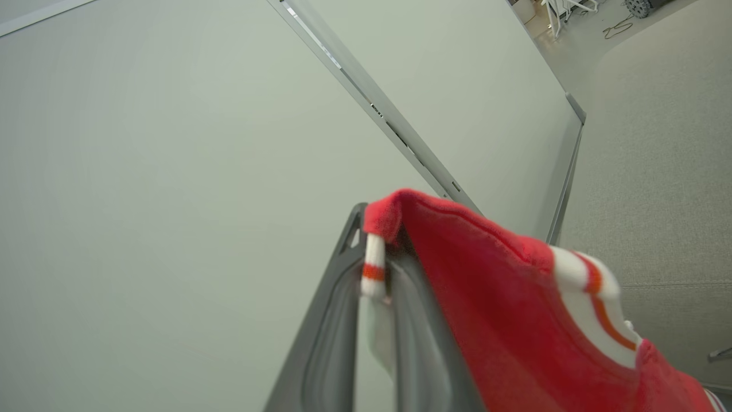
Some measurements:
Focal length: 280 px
[request] Is pixel <573, 21> or is pixel <300, 244> the farther one from the camera?
[reply] pixel <573, 21>
[request] What's the camera depth reading for pixel <424, 162>?
[reply] ~76.0 centimetres
[request] i need the depth for pixel <68, 33>
[reply] ~38.7 centimetres
[request] Compute the norm of the vector from pixel <68, 33> to pixel <300, 244>.
[reply] ~49.8 centimetres
[request] How far away from the viewer does pixel <273, 335> sit?
[reply] ~47.9 centimetres
[request] Depth to pixel <73, 152>, please.
[reply] ~37.6 centimetres
